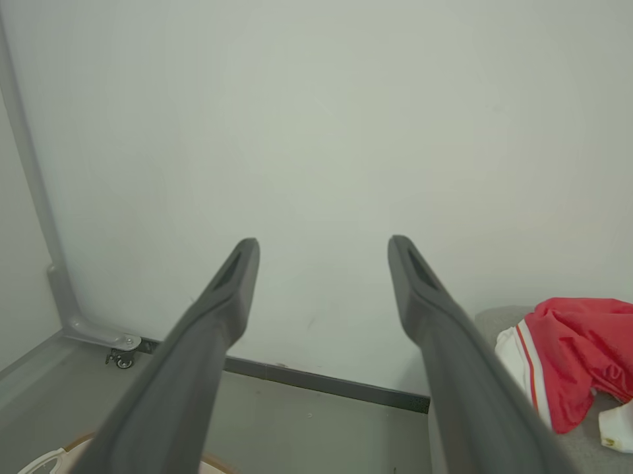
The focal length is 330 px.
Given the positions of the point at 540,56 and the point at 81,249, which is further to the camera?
the point at 81,249

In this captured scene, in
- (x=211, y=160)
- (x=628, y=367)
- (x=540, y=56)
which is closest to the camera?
(x=628, y=367)

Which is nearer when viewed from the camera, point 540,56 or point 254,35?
point 540,56

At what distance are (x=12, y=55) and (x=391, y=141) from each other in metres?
0.716

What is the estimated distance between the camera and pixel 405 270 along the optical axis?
0.302ft

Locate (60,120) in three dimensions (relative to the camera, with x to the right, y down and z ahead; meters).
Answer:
(-0.494, -0.225, 0.601)

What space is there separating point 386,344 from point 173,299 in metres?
0.467

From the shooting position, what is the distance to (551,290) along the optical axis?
0.517 m

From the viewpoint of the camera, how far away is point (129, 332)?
2.616 feet

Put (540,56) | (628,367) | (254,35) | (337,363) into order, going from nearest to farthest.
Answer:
(628,367), (540,56), (254,35), (337,363)

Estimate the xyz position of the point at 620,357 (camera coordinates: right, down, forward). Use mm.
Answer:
(265, 106, 283)

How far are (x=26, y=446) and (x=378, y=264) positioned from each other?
747mm

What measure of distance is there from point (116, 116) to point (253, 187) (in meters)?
0.285

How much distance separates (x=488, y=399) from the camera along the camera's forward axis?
0.059m

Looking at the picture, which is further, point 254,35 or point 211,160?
point 211,160

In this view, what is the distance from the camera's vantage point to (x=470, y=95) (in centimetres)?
43.6

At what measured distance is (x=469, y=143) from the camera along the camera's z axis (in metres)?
0.460

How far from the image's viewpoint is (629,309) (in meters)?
0.388

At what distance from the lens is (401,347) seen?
632 mm

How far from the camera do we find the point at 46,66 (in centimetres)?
56.1

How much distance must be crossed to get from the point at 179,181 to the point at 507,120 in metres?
0.533

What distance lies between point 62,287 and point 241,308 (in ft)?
2.840

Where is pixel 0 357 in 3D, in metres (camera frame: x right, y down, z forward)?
(-0.645, 0.246, 0.621)
